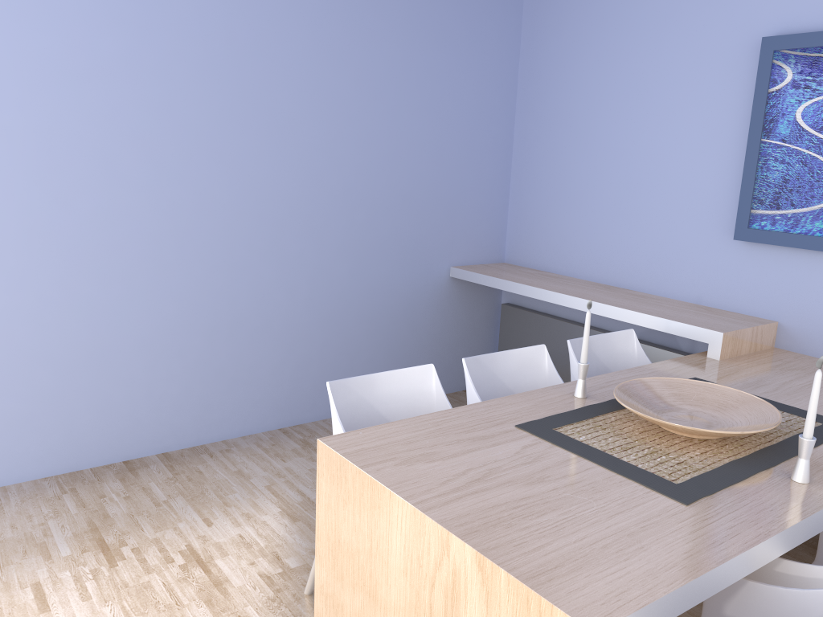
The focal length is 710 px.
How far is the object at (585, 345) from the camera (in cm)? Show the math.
Endpoints: (588, 301), (579, 398)
Real span ≈ 33.8 cm
Span in the image = sqrt((588 - 579)^2 + (398 - 301)^2) = 97 px
Depth = focal length * real span / span in the image = 710 * 33.8 / 97 = 247.4 cm
